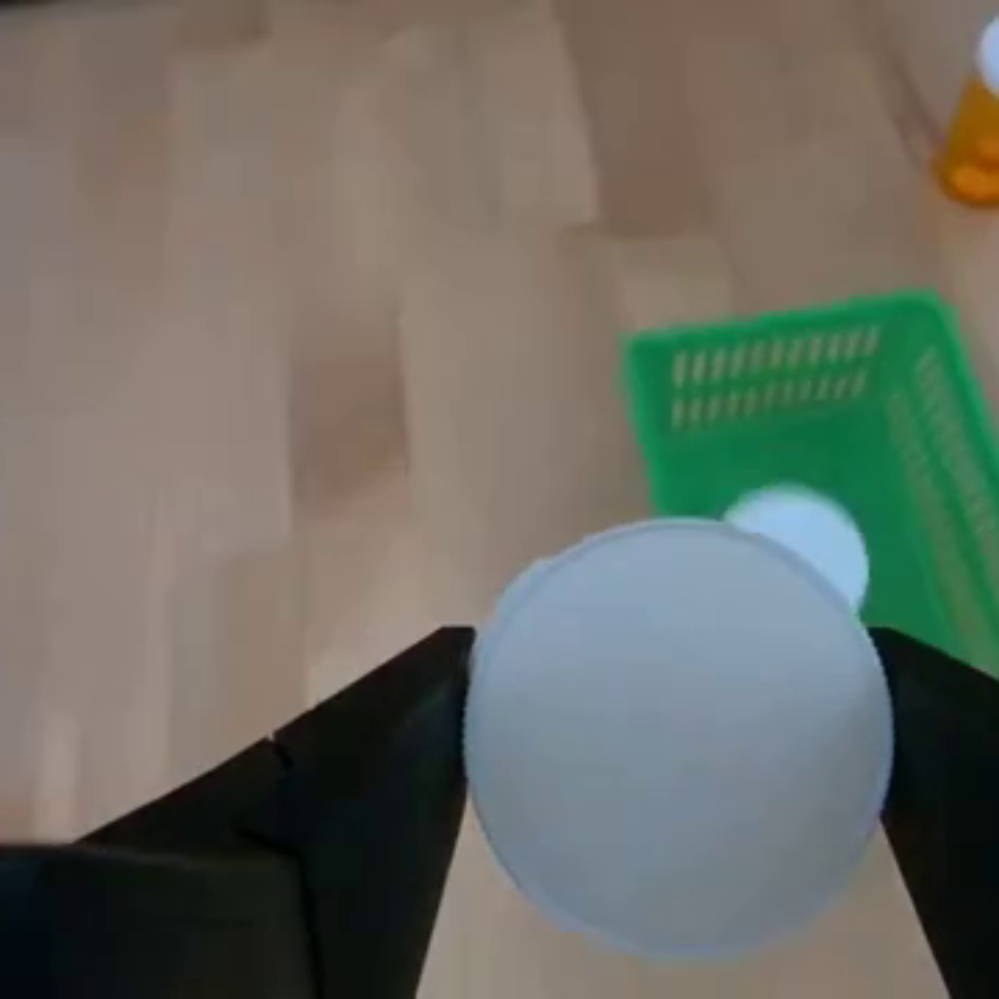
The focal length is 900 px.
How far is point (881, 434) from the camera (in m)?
0.345
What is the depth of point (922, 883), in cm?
8.8
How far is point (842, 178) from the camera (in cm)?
39.2
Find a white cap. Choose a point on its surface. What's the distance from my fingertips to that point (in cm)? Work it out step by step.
Where the fingertips would meet: pixel (674, 665), depth ~ 11.0 cm
White cap: pixel (672, 733), depth ~ 9.2 cm
Ahead = object depth - fingertip depth = 9.2 - 11.0 = -1.8 cm
Right of the fingertips ~ -0.2 cm
Down from the fingertips ~ 0.4 cm
Total distance = sqrt(ahead**2 + right**2 + down**2) = sqrt((-1.8)**2 + (-0.2)**2 + 0.4**2) = 1.9 cm
